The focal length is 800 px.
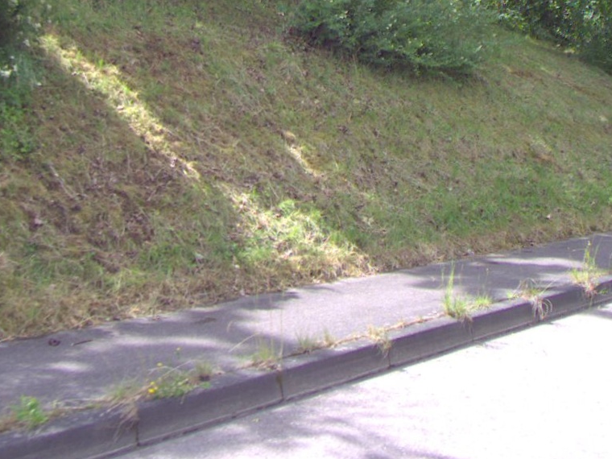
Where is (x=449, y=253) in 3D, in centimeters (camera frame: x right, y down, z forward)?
(147, 22, 878)

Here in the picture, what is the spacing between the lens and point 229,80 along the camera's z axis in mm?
9904

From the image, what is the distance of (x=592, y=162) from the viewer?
550 inches

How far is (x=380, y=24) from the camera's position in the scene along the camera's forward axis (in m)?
12.5

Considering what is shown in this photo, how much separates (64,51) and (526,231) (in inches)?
229

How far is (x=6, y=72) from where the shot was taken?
6.89 m

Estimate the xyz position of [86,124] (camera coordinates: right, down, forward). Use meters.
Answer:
(-2.14, -0.97, 7.57)

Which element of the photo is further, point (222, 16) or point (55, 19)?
point (222, 16)

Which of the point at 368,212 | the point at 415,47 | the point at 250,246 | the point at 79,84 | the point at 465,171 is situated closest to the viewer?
the point at 250,246

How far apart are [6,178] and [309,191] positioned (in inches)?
137

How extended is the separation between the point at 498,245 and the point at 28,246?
558 cm

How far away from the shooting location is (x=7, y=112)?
271 inches

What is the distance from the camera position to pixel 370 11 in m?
12.5

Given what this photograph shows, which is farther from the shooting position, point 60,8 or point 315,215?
point 60,8

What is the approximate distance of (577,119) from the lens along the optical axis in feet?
52.2

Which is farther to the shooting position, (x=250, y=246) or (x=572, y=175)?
(x=572, y=175)

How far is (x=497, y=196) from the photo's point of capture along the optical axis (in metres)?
10.7

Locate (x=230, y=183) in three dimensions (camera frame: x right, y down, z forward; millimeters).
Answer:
(-765, -442, 8027)

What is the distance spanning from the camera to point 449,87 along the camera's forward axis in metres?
13.7

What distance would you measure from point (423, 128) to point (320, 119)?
6.17 ft

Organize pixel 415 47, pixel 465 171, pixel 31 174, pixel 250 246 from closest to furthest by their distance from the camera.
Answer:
pixel 31 174
pixel 250 246
pixel 465 171
pixel 415 47

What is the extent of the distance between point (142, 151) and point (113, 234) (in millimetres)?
1332

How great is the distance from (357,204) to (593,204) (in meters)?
4.55
